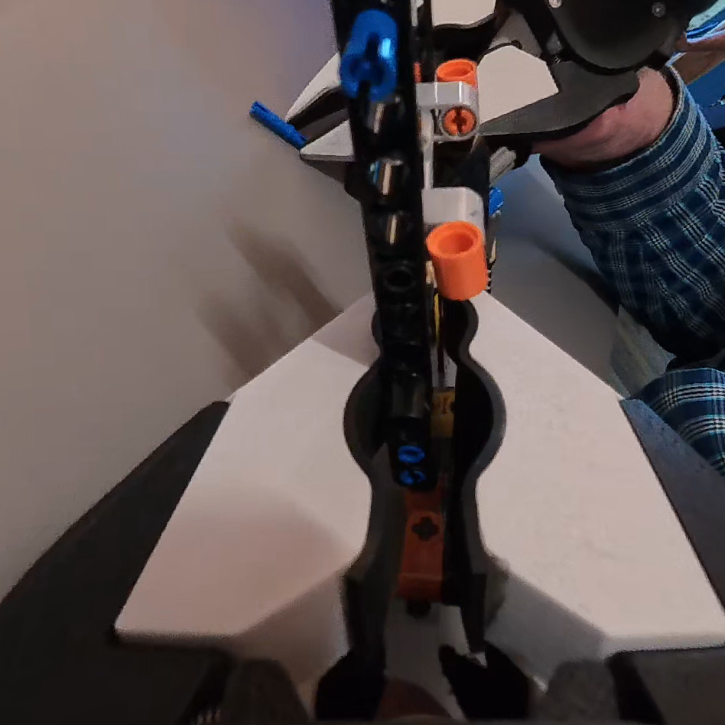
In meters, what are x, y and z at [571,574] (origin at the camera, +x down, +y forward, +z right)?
(0.024, 0.067, 0.024)

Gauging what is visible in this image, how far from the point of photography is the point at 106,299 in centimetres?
15.9

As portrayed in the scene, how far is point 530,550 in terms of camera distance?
0.232ft

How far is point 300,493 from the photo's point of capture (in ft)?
0.265

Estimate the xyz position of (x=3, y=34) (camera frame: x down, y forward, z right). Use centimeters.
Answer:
(-8.7, 17.2, -9.3)

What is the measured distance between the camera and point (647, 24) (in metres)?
0.230

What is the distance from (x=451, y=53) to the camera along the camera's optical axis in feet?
0.824

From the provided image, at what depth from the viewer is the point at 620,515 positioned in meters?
0.073

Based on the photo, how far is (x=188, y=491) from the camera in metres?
0.083

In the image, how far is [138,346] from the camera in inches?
6.31

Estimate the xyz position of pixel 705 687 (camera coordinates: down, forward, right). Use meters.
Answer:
(0.031, 0.056, 0.033)

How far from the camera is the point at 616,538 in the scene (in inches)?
2.78
